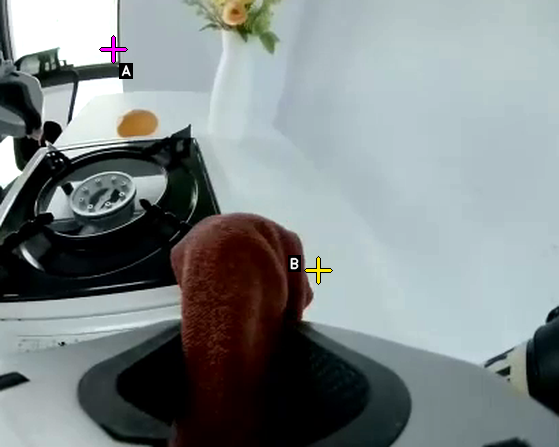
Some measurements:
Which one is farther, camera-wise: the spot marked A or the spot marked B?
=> The spot marked A.
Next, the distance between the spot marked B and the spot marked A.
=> 164.1 centimeters.
